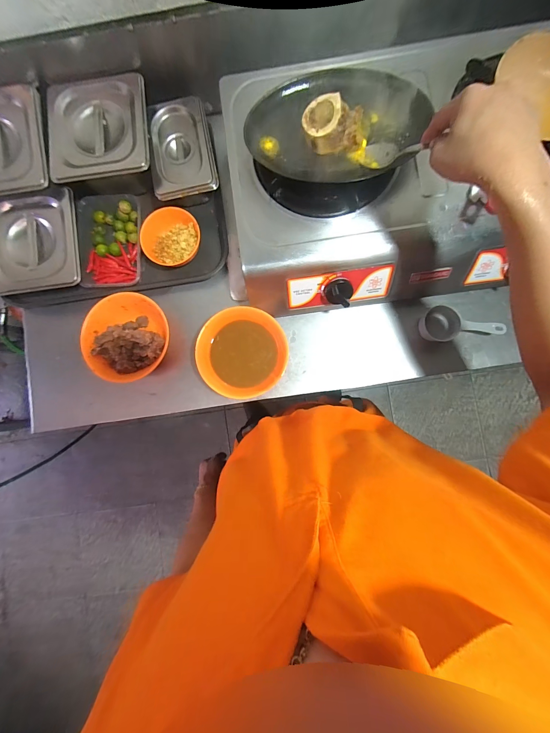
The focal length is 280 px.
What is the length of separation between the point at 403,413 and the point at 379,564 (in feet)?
4.461

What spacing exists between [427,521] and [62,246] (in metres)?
0.658

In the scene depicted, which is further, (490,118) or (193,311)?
(193,311)

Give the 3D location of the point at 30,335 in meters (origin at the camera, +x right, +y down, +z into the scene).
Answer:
(-0.482, -0.062, 0.558)

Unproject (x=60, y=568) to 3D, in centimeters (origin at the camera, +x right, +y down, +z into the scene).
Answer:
(-114.3, 107.7, 151.4)

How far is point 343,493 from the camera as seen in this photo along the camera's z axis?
23.5 cm

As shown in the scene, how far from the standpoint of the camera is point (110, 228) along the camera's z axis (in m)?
0.566

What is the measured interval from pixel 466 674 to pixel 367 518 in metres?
0.093

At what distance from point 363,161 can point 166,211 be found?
34.3 centimetres

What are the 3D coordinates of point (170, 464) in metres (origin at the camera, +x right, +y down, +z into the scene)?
(-0.554, 0.515, 1.496)

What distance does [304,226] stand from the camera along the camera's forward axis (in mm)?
429

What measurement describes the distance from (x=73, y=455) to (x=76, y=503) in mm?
287

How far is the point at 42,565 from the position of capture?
1.594 metres

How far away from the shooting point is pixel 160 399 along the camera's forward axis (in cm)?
54.8

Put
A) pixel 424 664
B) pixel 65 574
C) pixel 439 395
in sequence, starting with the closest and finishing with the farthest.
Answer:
pixel 424 664 → pixel 439 395 → pixel 65 574

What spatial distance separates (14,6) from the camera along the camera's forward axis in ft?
1.332

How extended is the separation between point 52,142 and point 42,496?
173.1 centimetres

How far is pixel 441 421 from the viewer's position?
54.99 inches

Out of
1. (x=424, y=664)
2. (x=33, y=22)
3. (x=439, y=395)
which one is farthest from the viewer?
(x=439, y=395)

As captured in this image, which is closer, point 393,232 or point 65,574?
point 393,232

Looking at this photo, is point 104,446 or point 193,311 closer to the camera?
point 193,311

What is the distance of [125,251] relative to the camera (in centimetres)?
54.3

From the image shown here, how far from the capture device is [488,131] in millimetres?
258
